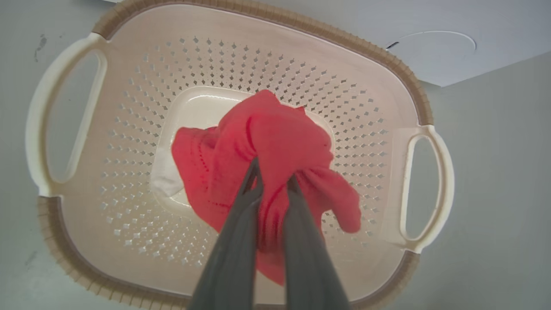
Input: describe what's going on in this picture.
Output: a gripper is over a pale plastic basket with a brownish rim, with its dark fingers at a crumpled red cloth.
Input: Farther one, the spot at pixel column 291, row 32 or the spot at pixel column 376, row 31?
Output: The spot at pixel column 376, row 31.
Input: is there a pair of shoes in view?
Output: no, there aren't any shoes in view.
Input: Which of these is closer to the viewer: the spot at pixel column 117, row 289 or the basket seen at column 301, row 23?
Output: The spot at pixel column 117, row 289.
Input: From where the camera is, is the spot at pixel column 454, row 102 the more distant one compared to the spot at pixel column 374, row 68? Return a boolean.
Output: True
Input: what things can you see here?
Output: there's a laundry basket with two handles, a red cloth, the dark gripper fingers and part of a white object at the top right.
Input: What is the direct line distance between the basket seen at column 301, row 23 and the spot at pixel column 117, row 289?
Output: ~258 mm.
